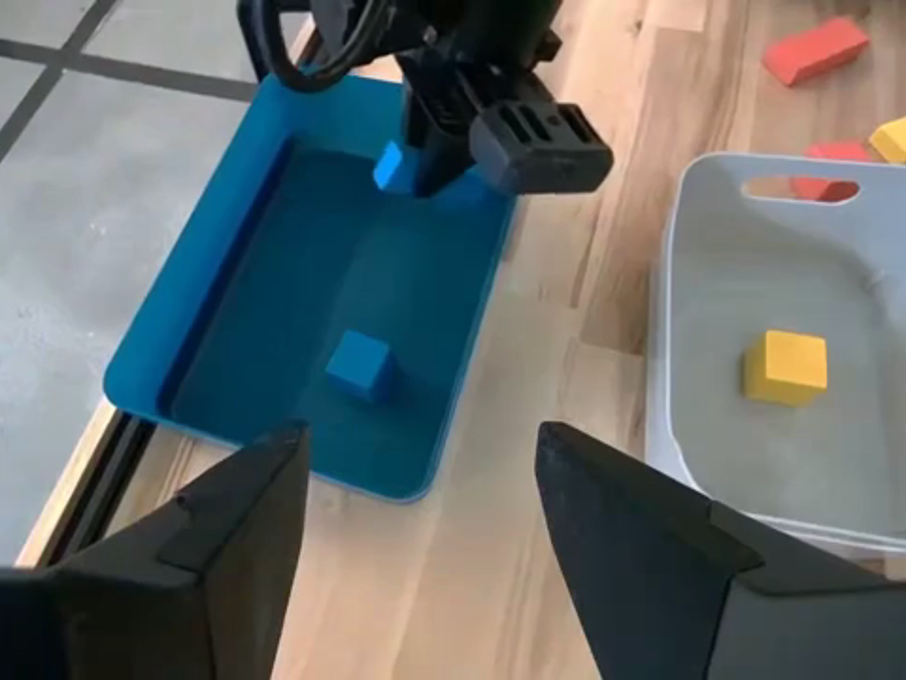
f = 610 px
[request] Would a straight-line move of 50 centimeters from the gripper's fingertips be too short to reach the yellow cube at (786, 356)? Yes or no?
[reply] No
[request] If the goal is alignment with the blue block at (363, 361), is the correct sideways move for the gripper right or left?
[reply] Left
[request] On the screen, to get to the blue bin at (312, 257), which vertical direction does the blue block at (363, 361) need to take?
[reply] Up
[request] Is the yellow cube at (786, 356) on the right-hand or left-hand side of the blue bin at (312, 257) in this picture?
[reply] Right
